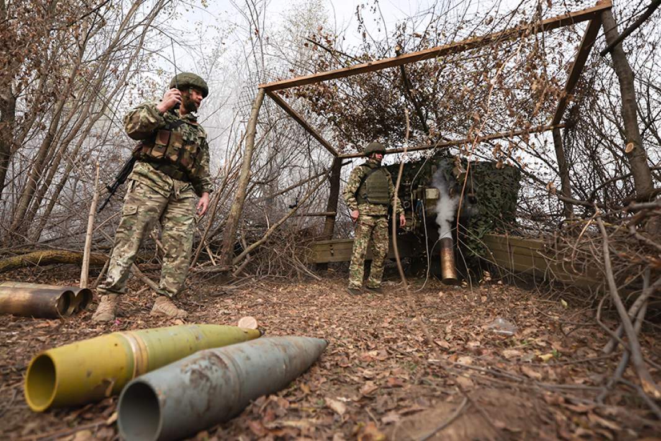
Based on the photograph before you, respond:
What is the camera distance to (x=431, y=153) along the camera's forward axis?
570 centimetres

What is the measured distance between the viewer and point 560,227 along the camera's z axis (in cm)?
400

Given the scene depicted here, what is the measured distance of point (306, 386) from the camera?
7.02 ft

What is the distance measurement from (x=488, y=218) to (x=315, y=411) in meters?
4.37

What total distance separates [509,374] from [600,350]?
2.82 feet

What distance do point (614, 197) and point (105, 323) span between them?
5.55 metres

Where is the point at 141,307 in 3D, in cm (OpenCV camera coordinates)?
(-201, 93, 377)

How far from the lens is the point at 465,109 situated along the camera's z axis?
5613 mm

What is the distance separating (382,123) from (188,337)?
17.2 ft

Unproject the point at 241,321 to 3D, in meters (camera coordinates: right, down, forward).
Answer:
(-0.73, 0.83, 2.92)

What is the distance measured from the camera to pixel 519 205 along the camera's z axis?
219 inches

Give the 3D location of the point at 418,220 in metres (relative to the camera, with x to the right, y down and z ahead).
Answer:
(1.43, 0.01, 5.80)

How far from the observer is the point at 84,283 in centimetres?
352

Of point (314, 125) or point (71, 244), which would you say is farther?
point (314, 125)

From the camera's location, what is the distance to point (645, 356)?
85.0 inches

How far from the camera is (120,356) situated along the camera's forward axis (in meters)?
1.77

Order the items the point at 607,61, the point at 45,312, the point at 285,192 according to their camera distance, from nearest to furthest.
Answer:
the point at 45,312 < the point at 607,61 < the point at 285,192

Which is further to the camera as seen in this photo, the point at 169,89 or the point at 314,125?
the point at 314,125

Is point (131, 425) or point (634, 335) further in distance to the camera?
point (634, 335)

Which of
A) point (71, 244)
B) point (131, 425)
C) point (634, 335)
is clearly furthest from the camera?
point (71, 244)

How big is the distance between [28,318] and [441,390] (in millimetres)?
3512

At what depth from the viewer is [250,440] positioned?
1601 mm

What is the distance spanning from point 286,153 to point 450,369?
548 cm
